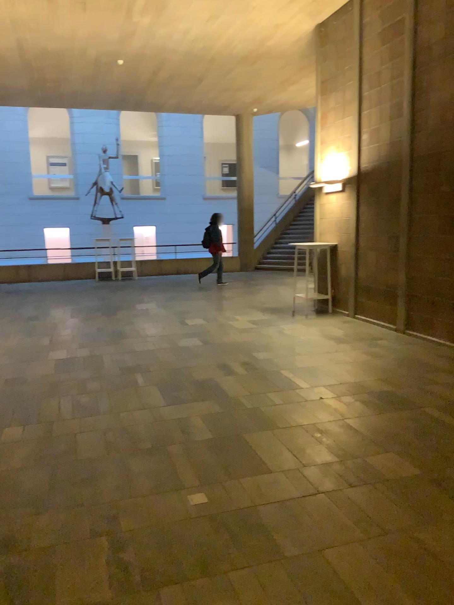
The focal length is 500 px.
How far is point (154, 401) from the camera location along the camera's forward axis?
4.33m

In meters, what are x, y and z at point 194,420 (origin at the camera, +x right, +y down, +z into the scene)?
(-0.25, 0.97, 3.91)

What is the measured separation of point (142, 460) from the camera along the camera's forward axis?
3.26m

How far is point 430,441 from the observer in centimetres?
342

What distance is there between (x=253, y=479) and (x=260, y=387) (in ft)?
5.52

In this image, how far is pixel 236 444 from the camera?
11.4 ft

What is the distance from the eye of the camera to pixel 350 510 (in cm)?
266

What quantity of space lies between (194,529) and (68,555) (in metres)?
0.60

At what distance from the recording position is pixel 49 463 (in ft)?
10.7

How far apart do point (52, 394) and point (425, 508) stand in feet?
10.5

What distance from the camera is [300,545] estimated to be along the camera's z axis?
2.38m

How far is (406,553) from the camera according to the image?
2312 millimetres

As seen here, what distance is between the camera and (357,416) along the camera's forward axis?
392 centimetres

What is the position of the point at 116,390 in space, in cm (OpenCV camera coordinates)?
(-101, 87, 462)

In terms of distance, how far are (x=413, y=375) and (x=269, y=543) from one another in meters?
2.93

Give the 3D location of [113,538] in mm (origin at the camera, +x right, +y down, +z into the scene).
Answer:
(-554, 1198, 2469)
